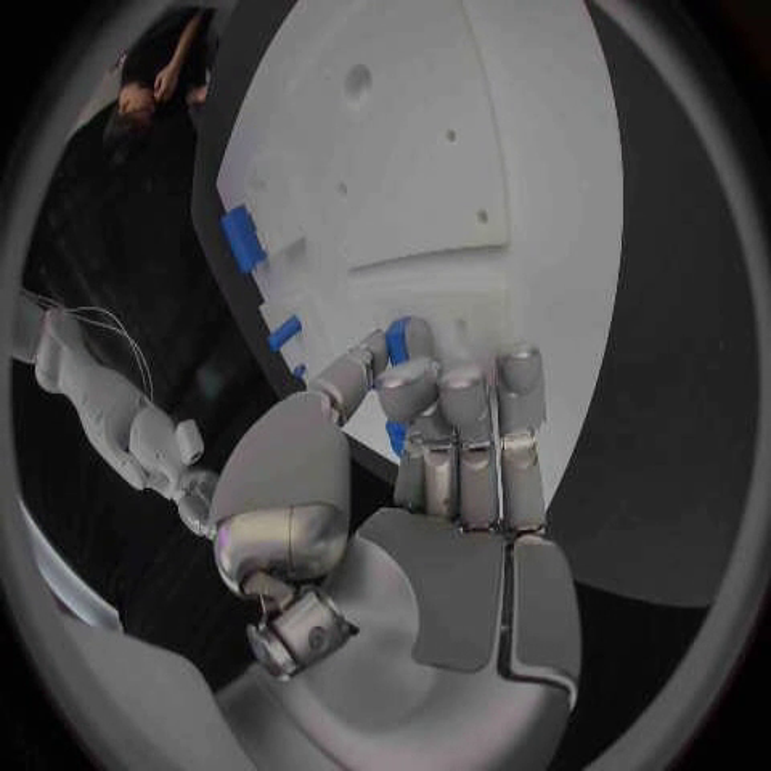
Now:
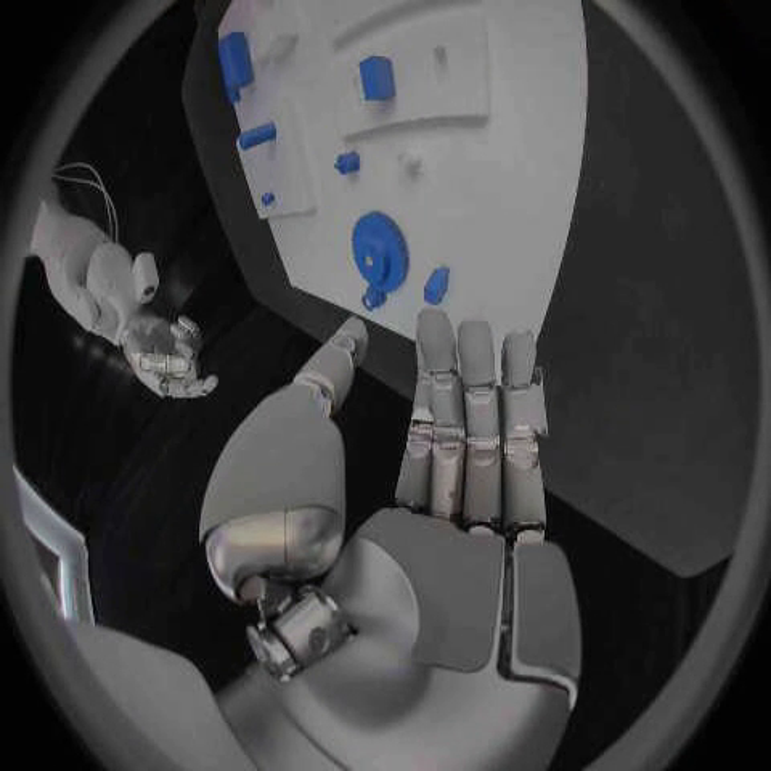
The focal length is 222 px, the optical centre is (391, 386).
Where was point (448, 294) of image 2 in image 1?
hidden
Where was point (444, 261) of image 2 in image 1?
hidden
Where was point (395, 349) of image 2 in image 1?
hidden
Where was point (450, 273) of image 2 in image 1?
hidden
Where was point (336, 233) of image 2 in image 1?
[375, 419]
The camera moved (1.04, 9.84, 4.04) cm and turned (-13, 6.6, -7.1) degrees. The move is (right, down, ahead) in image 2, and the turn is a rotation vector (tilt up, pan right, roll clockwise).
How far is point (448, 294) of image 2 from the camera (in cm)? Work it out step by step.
In image 1: hidden, so can't triangulate
Depth ~ 17.3 cm
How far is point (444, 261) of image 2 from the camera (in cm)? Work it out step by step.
In image 1: hidden, so can't triangulate
Depth ~ 15.7 cm
